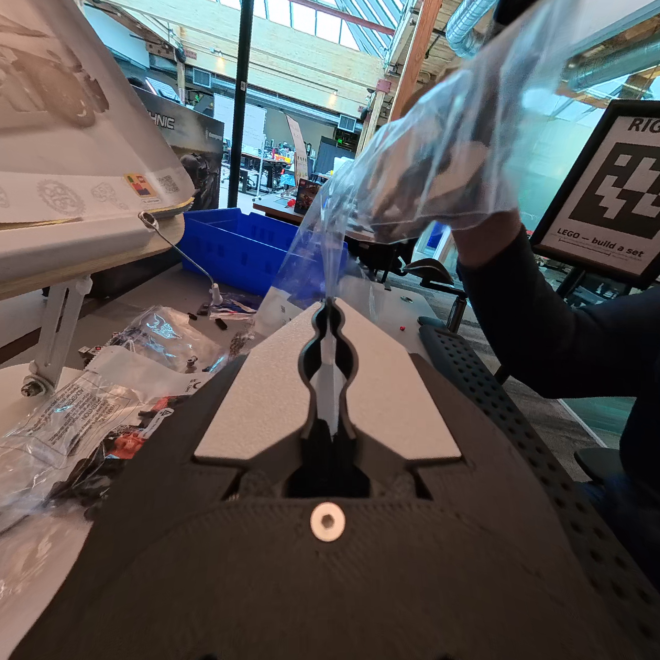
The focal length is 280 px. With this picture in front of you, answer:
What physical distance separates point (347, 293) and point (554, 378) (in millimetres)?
364

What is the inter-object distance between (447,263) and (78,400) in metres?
4.582

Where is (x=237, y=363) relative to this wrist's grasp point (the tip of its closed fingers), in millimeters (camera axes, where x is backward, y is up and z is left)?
(61, -27, 31)

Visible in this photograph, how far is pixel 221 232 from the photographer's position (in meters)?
0.472

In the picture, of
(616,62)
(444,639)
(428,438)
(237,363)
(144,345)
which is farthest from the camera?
(616,62)

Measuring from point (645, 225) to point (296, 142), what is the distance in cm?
195.6

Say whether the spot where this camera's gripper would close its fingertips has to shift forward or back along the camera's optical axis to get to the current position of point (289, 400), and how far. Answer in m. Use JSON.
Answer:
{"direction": "back", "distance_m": 0.074}

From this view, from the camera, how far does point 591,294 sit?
9.456 feet

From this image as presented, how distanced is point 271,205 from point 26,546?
185.7 centimetres

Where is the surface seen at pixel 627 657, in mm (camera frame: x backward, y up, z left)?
(-39, -46, -42)

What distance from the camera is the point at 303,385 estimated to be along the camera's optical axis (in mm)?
82

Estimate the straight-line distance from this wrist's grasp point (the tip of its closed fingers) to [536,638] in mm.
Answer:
131

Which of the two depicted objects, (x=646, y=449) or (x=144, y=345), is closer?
(x=144, y=345)

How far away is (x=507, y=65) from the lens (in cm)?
9.0

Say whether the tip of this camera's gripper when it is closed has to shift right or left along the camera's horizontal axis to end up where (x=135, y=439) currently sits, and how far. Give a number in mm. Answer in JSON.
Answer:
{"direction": "left", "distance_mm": 155}

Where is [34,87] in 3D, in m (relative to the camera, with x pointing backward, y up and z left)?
(-0.154, 0.135, 0.165)

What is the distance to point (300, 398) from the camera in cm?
7.8

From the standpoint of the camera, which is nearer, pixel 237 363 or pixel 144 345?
pixel 237 363

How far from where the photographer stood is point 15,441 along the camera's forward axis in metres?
0.188

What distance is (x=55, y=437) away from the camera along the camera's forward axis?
0.665 ft

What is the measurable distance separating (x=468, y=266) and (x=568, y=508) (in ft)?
0.858

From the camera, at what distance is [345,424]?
71 mm

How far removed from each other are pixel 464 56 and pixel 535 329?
4.995m

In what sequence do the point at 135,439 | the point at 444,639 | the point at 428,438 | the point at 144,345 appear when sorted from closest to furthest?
the point at 444,639 → the point at 428,438 → the point at 135,439 → the point at 144,345

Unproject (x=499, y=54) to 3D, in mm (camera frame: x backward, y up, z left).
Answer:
(-91, 91, -56)

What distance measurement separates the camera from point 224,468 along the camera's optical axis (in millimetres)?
62

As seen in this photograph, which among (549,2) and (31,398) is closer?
(549,2)
